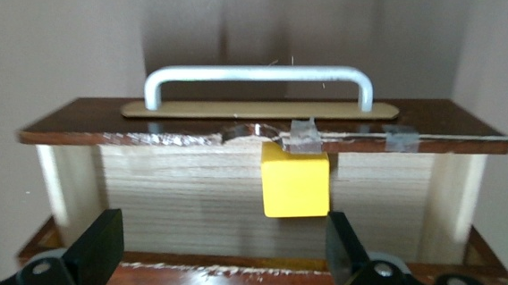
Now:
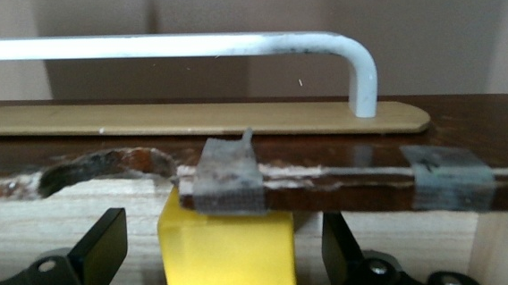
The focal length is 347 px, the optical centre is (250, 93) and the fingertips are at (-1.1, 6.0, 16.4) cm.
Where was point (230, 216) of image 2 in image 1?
[304, 154]
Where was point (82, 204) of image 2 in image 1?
[198, 159]
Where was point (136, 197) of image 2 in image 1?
[232, 155]
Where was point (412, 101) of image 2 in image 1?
[392, 102]
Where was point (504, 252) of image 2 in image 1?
[441, 186]
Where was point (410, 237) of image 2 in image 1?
[391, 181]
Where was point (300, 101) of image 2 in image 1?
[332, 101]
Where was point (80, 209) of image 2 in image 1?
[197, 162]
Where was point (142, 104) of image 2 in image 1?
[247, 102]
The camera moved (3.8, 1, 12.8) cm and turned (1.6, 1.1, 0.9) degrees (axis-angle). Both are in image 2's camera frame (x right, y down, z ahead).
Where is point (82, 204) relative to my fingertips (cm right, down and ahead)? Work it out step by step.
Match in image 1: (198, 159)
Lens distortion: small
With the camera's turn undone = (198, 159) rotated by (-1.6, -1.1, -0.9) degrees = (192, 170)
Shift in x = 192 - 82 = 110 px
Pixels from centre = 192 - 250 = -58 px
Depth = (focal length · move right - pixels from centre · move ahead) / shift = (347 · 3.8 - (-58) · 12.8) / 110 = (1318.6 - (-742.4)) / 110 = 2061 / 110 = 18.7 cm
Right of the camera = (x - centre x) · depth / focal length = (82 - 250) · 18.7 / 347 = -9.1 cm
Down from the camera = (y - centre y) · depth / focal length = (204 - 93) · 18.7 / 347 = 6.0 cm
From the fingertips = (right, down, depth) - fingertips = (-9.1, 6.0, 18.7) - (-1.1, 6.0, 16.4) = (-8.0, 0.0, 2.3) cm
If I closed now, would that point be between the fingertips? no
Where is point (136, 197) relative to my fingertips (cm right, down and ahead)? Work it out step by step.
Match in image 1: (232, 155)
Lens distortion: small
With the camera's turn undone = (232, 155) rotated by (-1.6, -1.1, -0.9) degrees = (226, 165)
Shift in x = 226 - 136 = 90 px
Pixels from centre = 226 - 250 = -24 px
Depth = (focal length · move right - pixels from centre · move ahead) / shift = (347 · 3.8 - (-24) · 12.8) / 90 = (1318.6 - (-307.2)) / 90 = 1625.8 / 90 = 18.1 cm
Right of the camera = (x - centre x) · depth / focal length = (136 - 250) · 18.1 / 347 = -5.9 cm
Down from the camera = (y - centre y) · depth / focal length = (197 - 93) · 18.1 / 347 = 5.4 cm
From the fingertips = (right, down, depth) - fingertips = (-5.9, 5.4, 18.1) - (-1.1, 6.0, 16.4) = (-4.8, -0.6, 1.7) cm
If I closed now, would that point be between the fingertips? no
